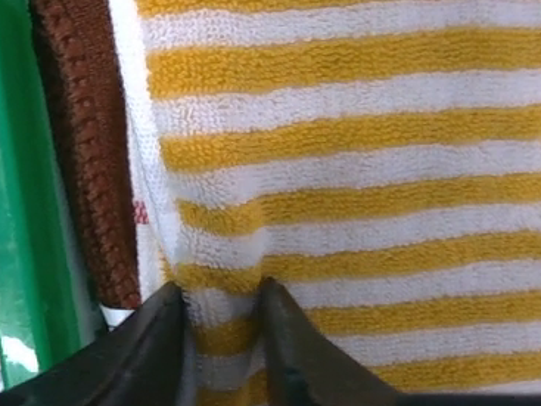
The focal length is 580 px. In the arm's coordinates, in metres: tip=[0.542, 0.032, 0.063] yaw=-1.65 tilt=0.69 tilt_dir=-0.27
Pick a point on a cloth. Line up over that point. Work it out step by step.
Cloth: at (72, 31)
Spot straight below the gripper: (222, 296)
Gap right in the image ≈ -0.035 m
Gap up in the image ≈ 0.065 m
Image right, in the arm's axes = (cos(yaw), sin(yaw)) = (cos(-1.65), sin(-1.65)) = (-0.079, -0.997)
Image up, in the arm's axes = (-sin(yaw), cos(yaw)) = (0.997, -0.079)
Move = gap right × image right + gap up × image up = -0.035 × (-0.079, -0.997) + 0.065 × (0.997, -0.079) = (0.068, 0.030) m
New position = tip + move = (0.542, 0.032) + (0.068, 0.030) = (0.610, 0.062) m
Distance to move = √(0.068² + 0.030²) = 0.074 m
Lined up already (within 0.02 m)? 0.074 ≥ 0.02, so no
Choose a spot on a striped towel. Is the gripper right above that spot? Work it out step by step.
Striped towel: at (416, 90)
Spot straight below the gripper: (222, 296)
Gap right in the image ≈ 0.046 m
Gap up in the image ≈ 0.052 m
Image right, in the arm's axes = (cos(yaw), sin(yaw)) = (cos(-1.65), sin(-1.65)) = (-0.079, -0.997)
Image up, in the arm's axes = (-sin(yaw), cos(yaw)) = (0.997, -0.079)
Move = gap right × image right + gap up × image up = 0.046 × (-0.079, -0.997) + 0.052 × (0.997, -0.079) = (0.048, -0.050) m
New position = tip + move = (0.542, 0.032) + (0.048, -0.050) = (0.590, -0.018) m
Distance to move = √(0.048² + (-0.050)²) = 0.069 m
Lined up (within 0.02 m)? 0.069 ≥ 0.02, so no
